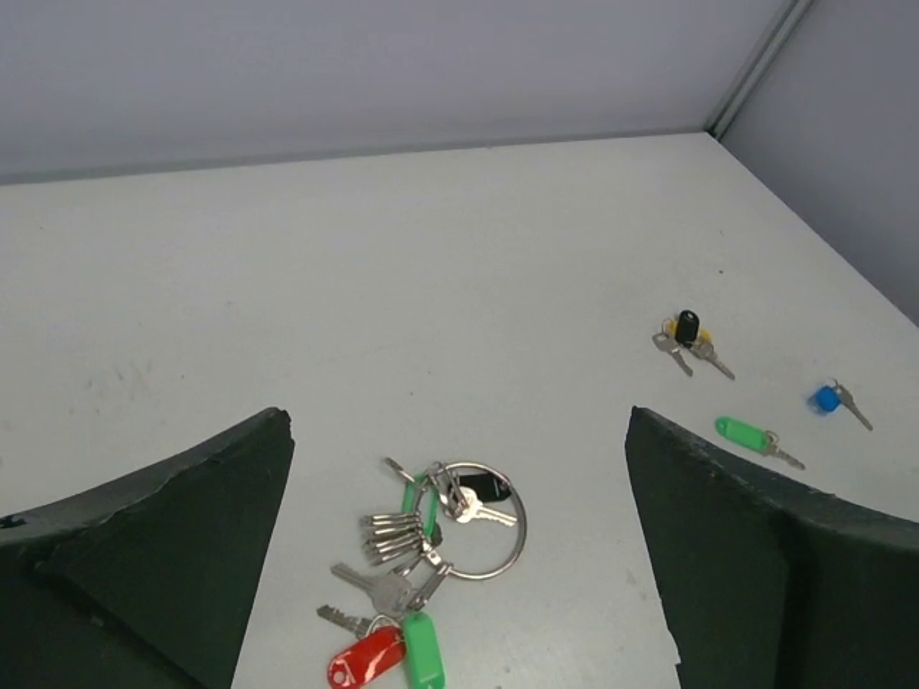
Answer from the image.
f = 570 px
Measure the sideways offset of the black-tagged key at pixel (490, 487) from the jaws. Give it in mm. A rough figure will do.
right by 21 mm
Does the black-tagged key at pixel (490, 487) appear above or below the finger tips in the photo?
below
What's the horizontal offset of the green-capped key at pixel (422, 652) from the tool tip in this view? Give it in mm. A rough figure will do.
left by 22 mm
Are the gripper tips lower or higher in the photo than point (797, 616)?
higher
